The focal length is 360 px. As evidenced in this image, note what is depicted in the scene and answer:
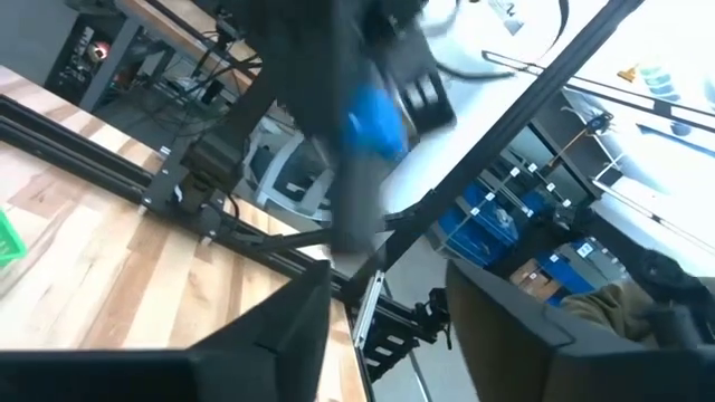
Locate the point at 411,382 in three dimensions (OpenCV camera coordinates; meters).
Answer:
(0.315, 1.087, 2.193)

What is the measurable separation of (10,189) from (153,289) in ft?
0.67

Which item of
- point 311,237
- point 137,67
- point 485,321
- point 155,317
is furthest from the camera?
point 137,67

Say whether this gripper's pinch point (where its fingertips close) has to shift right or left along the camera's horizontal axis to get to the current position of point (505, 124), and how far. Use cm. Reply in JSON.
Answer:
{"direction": "right", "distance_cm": 24.6}

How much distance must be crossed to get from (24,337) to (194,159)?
29.5 centimetres

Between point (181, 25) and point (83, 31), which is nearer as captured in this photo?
point (181, 25)

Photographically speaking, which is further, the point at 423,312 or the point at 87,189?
the point at 423,312

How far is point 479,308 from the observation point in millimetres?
83

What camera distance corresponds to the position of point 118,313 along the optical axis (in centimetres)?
40.6

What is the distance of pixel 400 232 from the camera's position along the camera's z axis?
2.293ft

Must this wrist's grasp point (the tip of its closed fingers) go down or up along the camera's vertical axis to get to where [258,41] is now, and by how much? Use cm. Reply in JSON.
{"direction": "up", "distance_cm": 7.8}

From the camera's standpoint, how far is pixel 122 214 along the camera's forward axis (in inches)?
20.61

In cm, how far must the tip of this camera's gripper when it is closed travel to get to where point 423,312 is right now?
80.9

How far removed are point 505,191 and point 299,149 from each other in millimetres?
4049

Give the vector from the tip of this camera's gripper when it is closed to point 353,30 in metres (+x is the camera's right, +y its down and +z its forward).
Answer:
(-0.012, -0.077, 0.011)

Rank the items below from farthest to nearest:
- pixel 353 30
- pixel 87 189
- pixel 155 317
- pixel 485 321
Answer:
pixel 87 189, pixel 155 317, pixel 353 30, pixel 485 321

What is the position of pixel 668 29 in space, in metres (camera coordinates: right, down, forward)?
(2.339, -1.325, 2.712)

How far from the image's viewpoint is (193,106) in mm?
2696

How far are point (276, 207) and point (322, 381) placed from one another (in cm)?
131.6

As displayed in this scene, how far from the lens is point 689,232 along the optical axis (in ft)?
13.54

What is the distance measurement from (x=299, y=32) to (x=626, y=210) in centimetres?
579.1

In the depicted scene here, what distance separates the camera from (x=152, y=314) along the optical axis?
0.43 meters

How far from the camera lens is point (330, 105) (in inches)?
4.46

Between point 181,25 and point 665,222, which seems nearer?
point 181,25

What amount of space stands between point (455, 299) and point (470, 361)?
0.02 m

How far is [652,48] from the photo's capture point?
2758 millimetres

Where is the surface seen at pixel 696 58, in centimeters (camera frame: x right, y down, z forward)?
(256.5, -111.0, 273.0)
